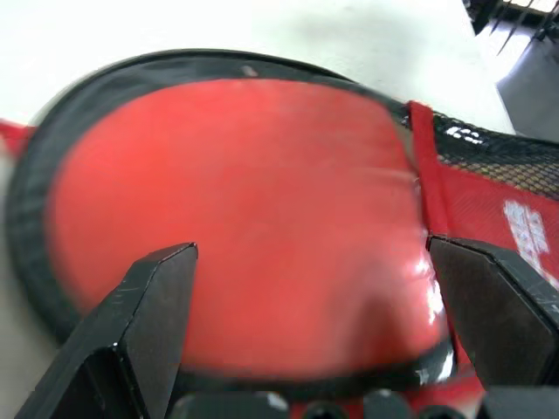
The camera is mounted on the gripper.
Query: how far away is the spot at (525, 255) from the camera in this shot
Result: ~5.0 inches.
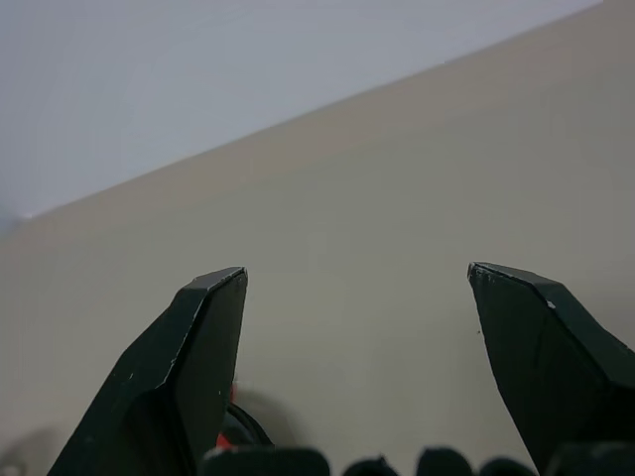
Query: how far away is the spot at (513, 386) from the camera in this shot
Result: ~3.1 inches.
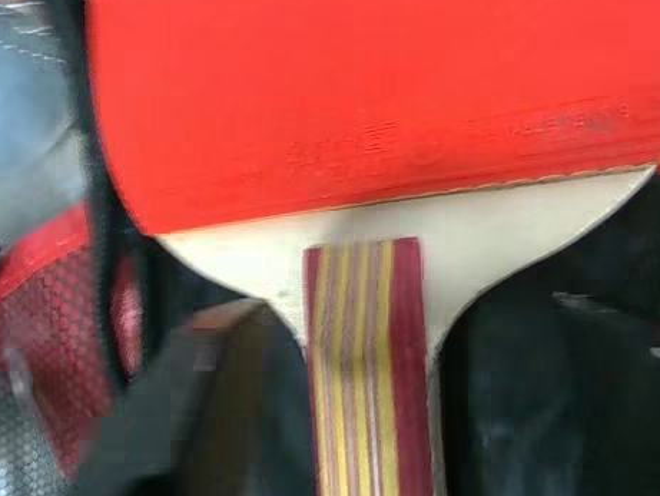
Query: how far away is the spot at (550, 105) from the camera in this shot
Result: ~3.8 inches.
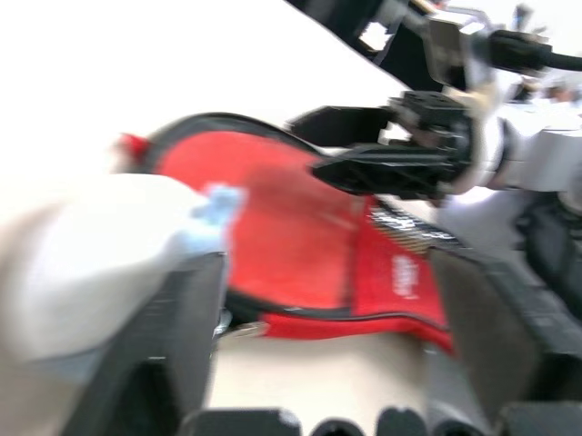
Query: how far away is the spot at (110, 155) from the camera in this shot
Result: ~8.1 inches.
